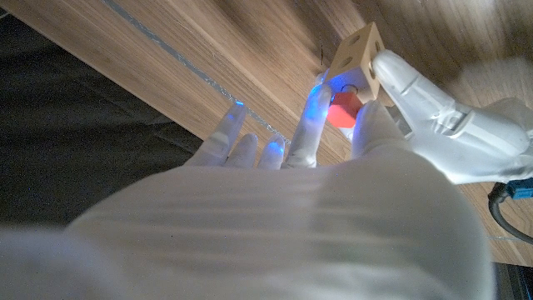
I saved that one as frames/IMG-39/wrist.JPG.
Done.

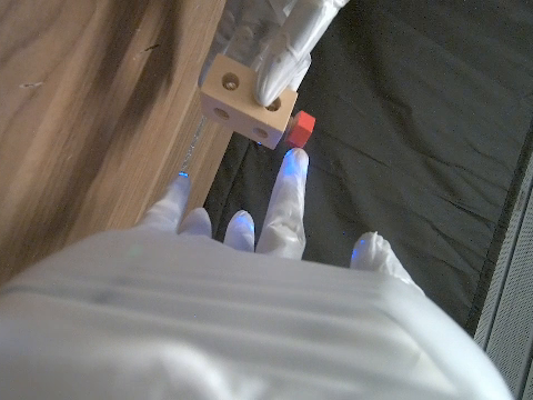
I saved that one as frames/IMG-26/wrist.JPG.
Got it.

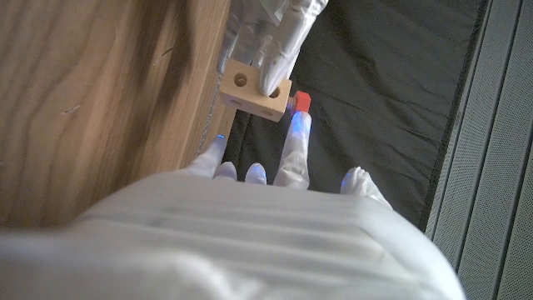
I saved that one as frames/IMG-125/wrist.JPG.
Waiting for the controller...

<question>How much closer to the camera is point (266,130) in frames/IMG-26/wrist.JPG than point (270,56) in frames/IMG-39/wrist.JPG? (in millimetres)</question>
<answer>115</answer>
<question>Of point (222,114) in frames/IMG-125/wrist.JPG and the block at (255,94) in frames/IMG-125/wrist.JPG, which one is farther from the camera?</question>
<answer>point (222,114) in frames/IMG-125/wrist.JPG</answer>
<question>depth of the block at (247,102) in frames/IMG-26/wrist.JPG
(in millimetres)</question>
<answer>166</answer>
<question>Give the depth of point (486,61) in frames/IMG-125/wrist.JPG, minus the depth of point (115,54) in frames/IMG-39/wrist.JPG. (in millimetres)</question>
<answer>797</answer>
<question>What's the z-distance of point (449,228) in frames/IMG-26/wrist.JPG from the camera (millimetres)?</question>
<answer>720</answer>
